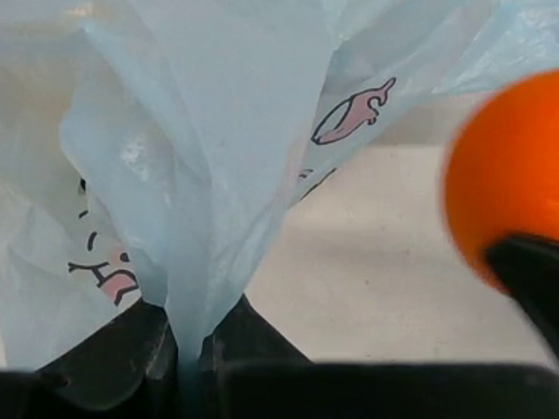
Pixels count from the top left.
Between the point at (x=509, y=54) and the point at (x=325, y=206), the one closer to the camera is the point at (x=509, y=54).
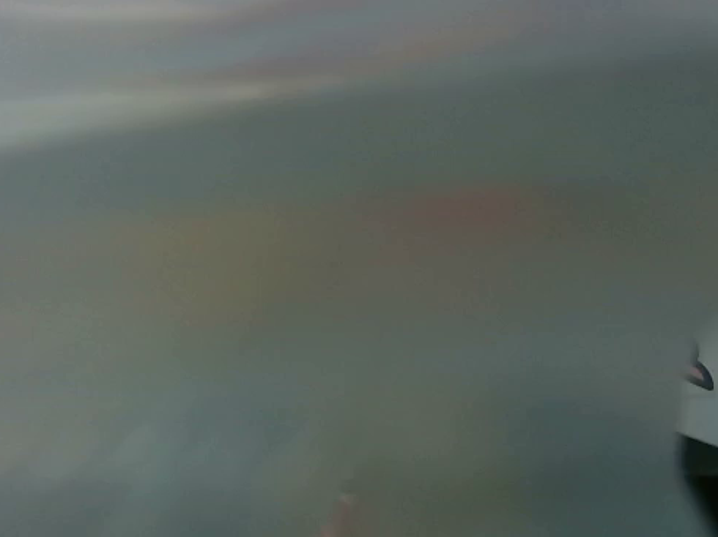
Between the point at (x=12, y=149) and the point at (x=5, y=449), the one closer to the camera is the point at (x=5, y=449).
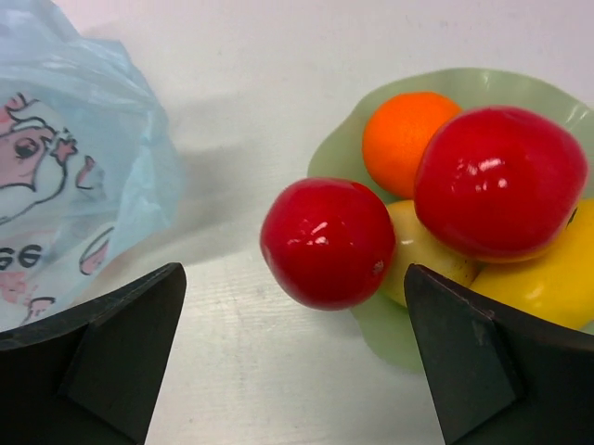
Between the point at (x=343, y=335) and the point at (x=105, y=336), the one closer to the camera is the point at (x=105, y=336).
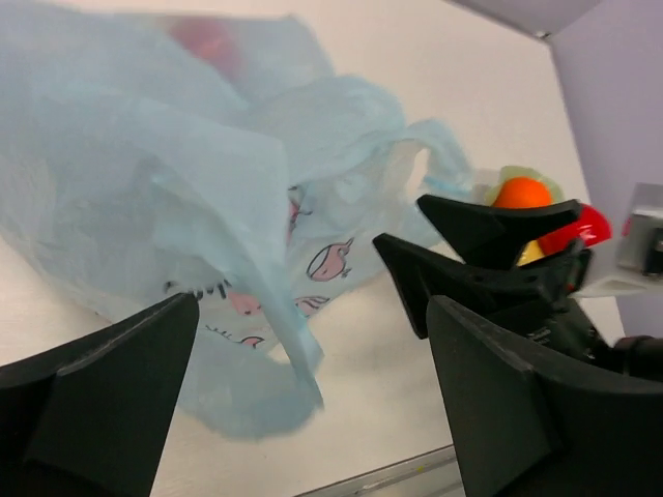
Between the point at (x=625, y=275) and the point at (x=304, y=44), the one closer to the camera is the point at (x=625, y=275).
